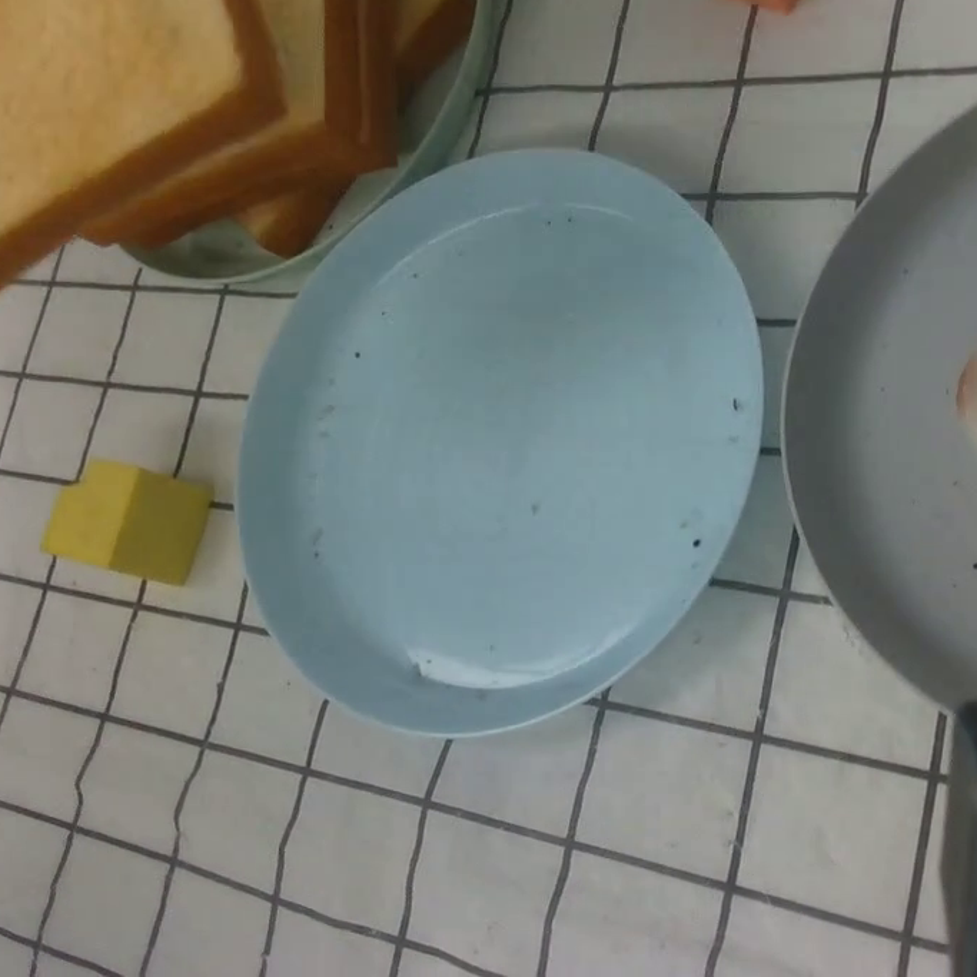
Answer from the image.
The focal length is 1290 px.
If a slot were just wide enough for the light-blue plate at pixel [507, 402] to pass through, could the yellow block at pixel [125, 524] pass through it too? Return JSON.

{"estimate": "yes"}

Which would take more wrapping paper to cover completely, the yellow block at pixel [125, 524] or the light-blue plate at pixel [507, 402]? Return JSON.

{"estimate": "the light-blue plate"}

